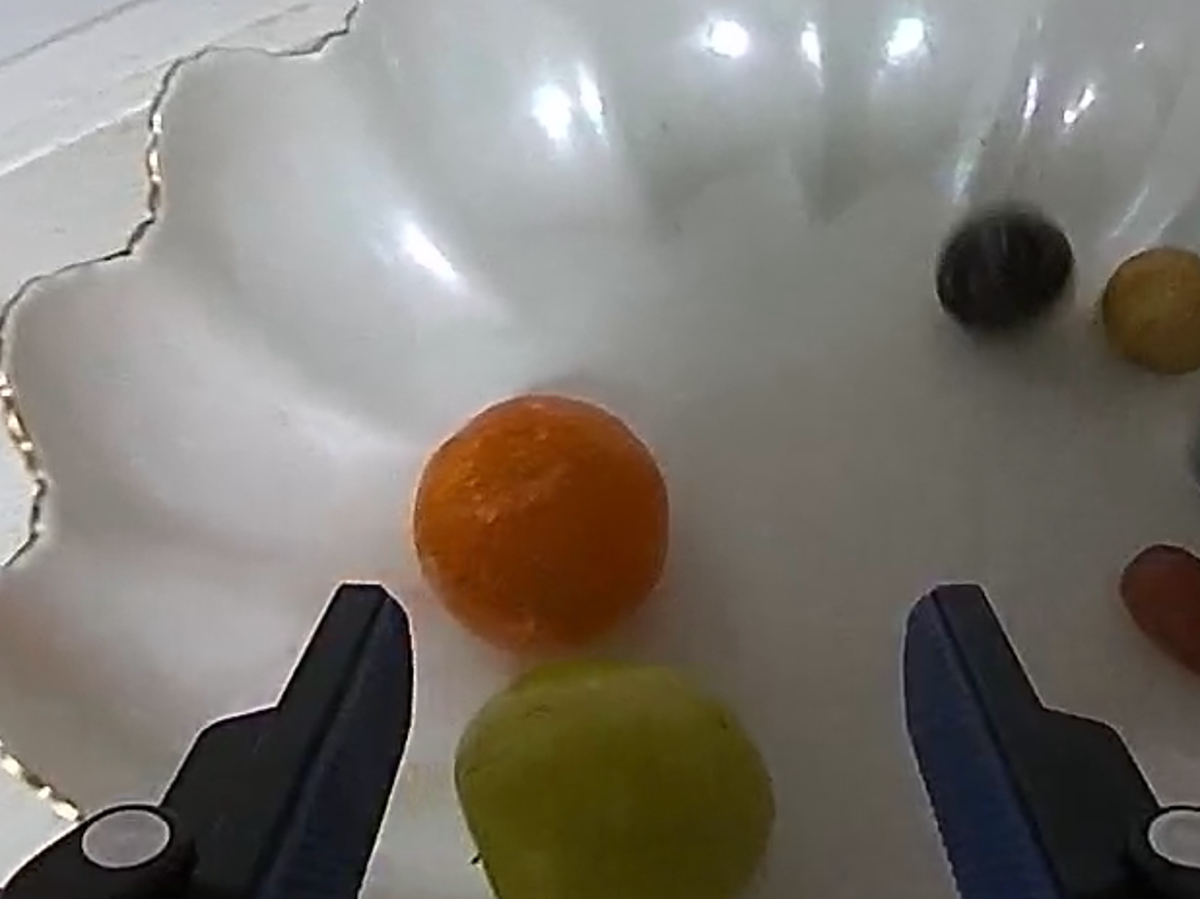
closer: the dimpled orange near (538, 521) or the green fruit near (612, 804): green fruit
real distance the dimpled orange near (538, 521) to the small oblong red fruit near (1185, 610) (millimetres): 115
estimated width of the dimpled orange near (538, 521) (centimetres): 4.5
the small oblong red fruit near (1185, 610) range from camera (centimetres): 19.4
